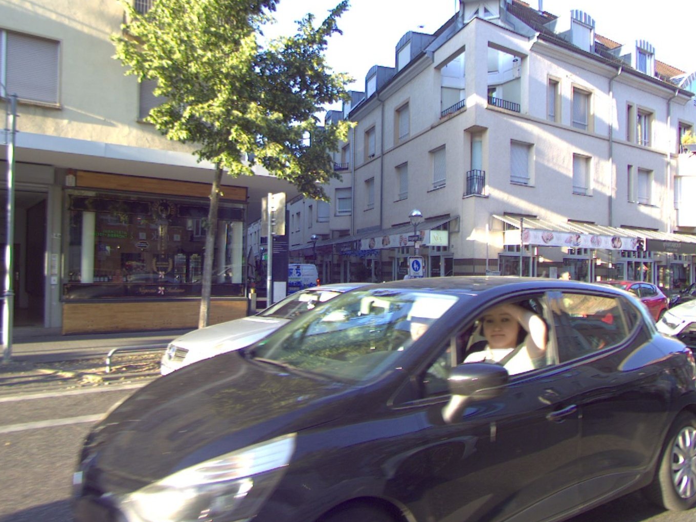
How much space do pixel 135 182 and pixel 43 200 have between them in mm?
3269

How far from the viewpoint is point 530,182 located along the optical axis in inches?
815

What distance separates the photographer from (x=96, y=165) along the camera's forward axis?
1103 cm

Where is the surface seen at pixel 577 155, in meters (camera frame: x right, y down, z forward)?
(9.99, -4.47, 23.05)

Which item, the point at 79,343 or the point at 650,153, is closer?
the point at 79,343

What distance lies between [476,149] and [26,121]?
50.3 ft

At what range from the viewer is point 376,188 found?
2672 centimetres

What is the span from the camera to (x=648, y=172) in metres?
26.1

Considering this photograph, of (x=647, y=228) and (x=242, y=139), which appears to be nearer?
(x=242, y=139)

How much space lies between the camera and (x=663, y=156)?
2674cm

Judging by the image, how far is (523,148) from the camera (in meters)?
20.9

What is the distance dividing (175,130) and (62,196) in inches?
256

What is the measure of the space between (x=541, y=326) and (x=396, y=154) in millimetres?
22367

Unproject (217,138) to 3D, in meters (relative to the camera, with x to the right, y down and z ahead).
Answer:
(-2.32, -2.07, 8.70)

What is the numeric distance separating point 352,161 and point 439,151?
965 cm

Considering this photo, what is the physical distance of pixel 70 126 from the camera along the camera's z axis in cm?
1097

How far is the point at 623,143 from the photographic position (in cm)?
2478

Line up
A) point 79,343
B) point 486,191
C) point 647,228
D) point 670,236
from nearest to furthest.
point 79,343 → point 486,191 → point 647,228 → point 670,236

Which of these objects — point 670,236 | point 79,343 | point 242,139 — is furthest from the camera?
point 670,236

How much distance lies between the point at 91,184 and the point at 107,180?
37 centimetres

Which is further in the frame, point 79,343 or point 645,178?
point 645,178

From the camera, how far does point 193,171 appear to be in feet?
38.9

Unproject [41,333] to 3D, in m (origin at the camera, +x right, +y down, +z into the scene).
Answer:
(-6.74, 1.53, 10.50)
